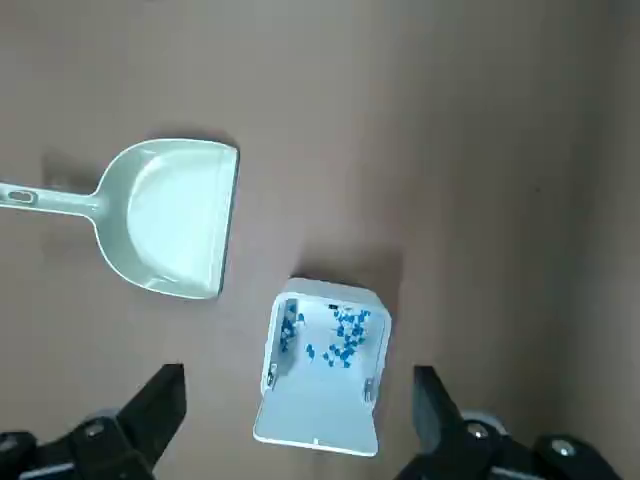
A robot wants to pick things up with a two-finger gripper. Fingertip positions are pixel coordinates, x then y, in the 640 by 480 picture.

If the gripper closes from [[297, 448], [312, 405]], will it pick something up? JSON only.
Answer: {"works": true}

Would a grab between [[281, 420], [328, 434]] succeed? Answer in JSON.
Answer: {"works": false, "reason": "too_narrow"}

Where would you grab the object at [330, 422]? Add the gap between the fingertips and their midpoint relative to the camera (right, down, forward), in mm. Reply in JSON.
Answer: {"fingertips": [[259, 333], [286, 334]], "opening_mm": 36, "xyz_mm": [-64, 116, 510]}

